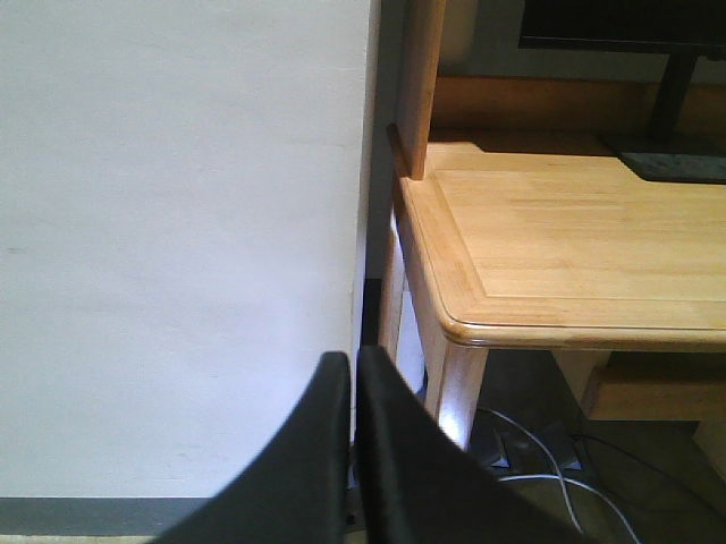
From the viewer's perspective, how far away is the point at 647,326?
18.47 inches

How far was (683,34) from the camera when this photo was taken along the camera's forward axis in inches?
27.54

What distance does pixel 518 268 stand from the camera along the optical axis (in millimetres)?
543

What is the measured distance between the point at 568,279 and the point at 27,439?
868 millimetres

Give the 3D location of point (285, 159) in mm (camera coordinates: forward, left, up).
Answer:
(688, 80, 110)

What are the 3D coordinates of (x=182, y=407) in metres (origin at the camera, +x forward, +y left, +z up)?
(0.890, 0.265, -0.251)

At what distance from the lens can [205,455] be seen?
943 mm

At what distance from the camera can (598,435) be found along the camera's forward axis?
4.353 feet

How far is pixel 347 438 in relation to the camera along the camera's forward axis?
0.087m

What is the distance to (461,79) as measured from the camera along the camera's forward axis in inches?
33.97

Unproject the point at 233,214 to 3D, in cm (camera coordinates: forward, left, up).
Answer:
(72.5, 15.1, 4.4)

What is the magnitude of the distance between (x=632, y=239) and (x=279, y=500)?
0.617 metres

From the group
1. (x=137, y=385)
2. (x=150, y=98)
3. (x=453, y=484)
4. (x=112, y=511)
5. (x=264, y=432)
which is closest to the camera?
(x=453, y=484)

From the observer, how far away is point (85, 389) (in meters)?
0.865

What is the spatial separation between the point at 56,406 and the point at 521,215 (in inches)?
29.51

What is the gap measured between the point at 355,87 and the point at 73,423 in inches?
27.16

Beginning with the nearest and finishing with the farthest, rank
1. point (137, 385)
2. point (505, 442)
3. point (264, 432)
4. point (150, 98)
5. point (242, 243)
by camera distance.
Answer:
point (150, 98) < point (242, 243) < point (137, 385) < point (264, 432) < point (505, 442)

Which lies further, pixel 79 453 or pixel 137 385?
pixel 79 453

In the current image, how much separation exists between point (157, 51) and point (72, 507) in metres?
0.826

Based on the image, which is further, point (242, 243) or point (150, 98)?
point (242, 243)

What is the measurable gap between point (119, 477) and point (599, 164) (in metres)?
0.913

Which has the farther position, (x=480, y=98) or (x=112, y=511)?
(x=112, y=511)

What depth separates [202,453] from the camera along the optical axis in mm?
942
